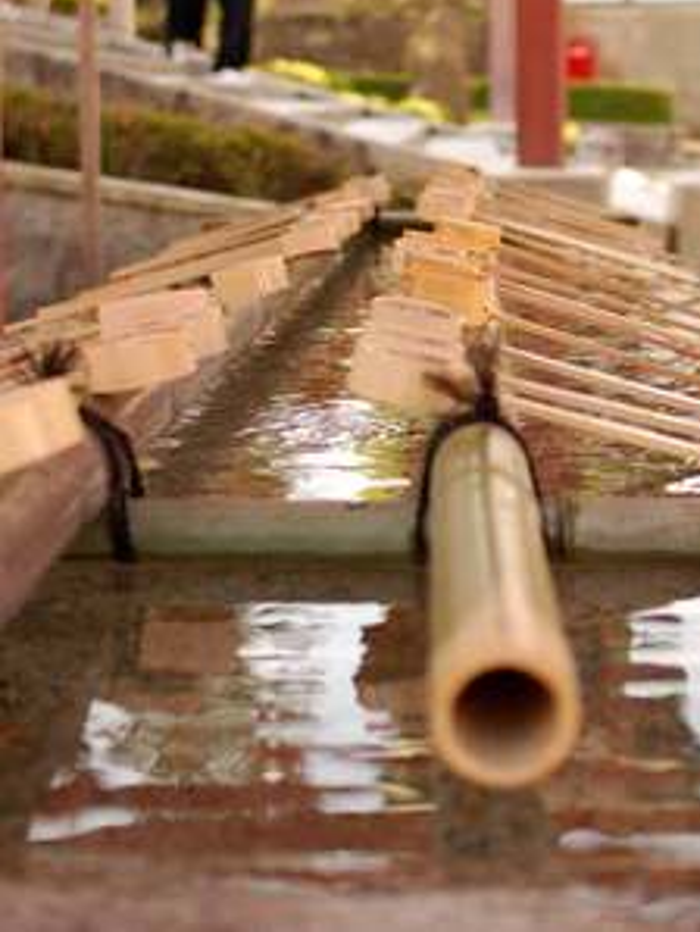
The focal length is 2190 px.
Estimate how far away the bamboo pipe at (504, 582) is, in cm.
168.3
